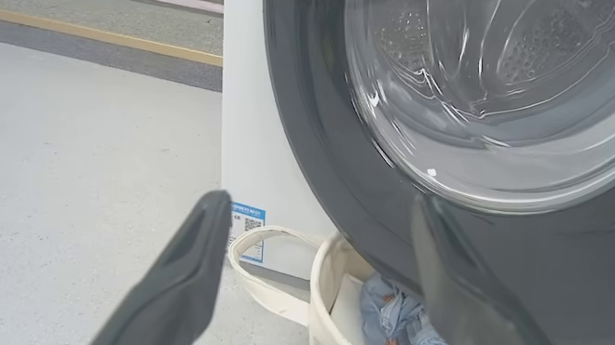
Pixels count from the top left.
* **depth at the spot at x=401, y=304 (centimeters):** 51.5
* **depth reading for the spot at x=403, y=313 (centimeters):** 51.0
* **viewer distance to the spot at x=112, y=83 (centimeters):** 136.0
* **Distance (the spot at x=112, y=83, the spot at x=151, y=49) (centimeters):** 14.9
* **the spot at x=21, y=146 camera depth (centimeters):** 105.8
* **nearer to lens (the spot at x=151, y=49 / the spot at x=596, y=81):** spot at x=596, y=81
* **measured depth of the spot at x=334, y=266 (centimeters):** 58.2
